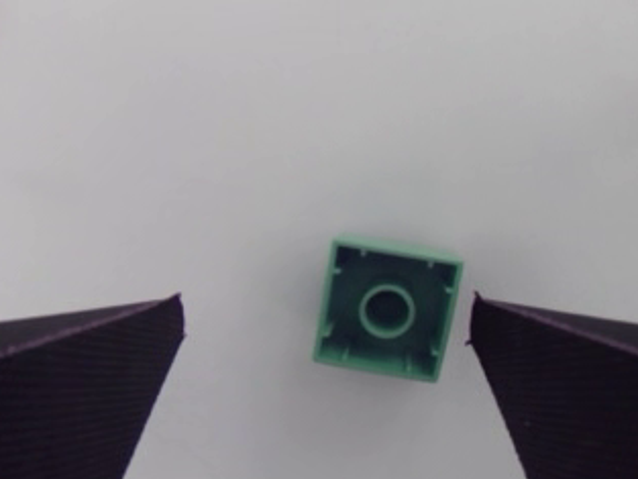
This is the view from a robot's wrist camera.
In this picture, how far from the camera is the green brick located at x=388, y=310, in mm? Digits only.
111
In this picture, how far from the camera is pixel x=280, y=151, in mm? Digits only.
132
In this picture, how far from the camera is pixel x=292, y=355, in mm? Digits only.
137
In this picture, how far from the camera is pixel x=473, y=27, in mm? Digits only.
119
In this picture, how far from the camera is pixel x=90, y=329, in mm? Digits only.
70
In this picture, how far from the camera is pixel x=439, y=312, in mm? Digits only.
110
